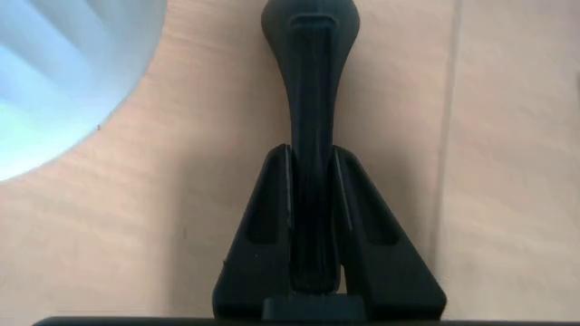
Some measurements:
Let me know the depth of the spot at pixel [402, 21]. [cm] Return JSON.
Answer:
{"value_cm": 15.8}
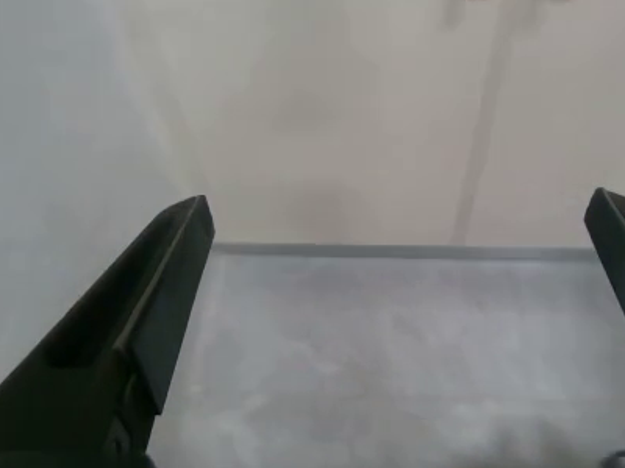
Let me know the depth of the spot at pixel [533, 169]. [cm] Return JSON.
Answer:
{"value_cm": 65.9}
